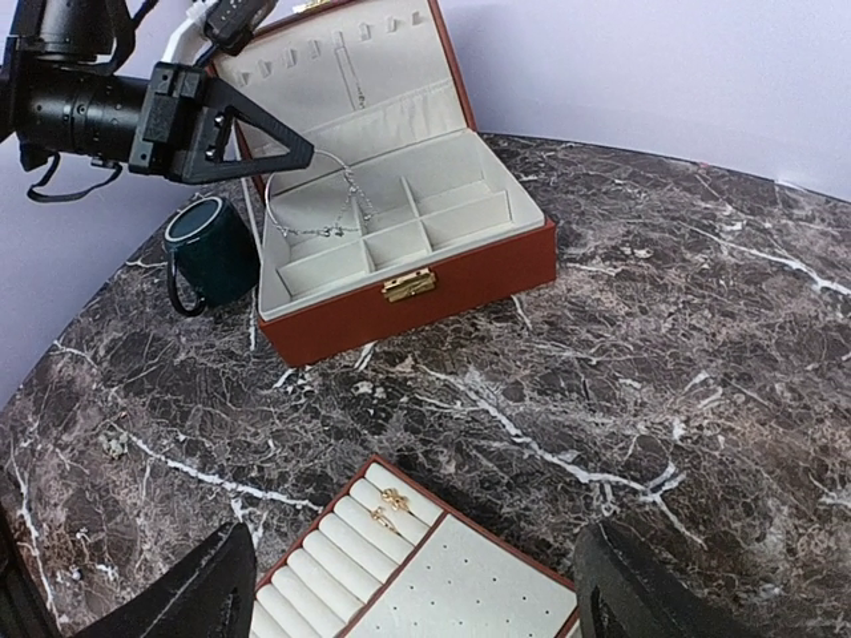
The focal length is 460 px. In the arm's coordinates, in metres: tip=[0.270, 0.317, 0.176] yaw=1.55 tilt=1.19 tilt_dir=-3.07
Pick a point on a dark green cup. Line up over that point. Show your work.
Dark green cup: pixel (210, 249)
Going straight down, the gripper lands at: (482, 609)
Error right in the image ≈ -0.224 m
Error up in the image ≈ 0.296 m
Image right, in the arm's axes = (cos(yaw), sin(yaw)) = (cos(1.55), sin(1.55)) = (0.021, 1.000)
Image up, in the arm's axes = (-sin(yaw), cos(yaw)) = (-1.000, 0.021)
Move = error right × image right + error up × image up = -0.224 × (0.021, 1.000) + 0.296 × (-1.000, 0.021) = (-0.301, -0.218) m
Goal = tip + move = (0.270, 0.317) + (-0.301, -0.218) = (-0.031, 0.099) m
Length of the move = √((-0.301)² + (-0.218)²) = 0.372 m
Lined up already (within 0.02 m)? 0.372 ≥ 0.02, so no
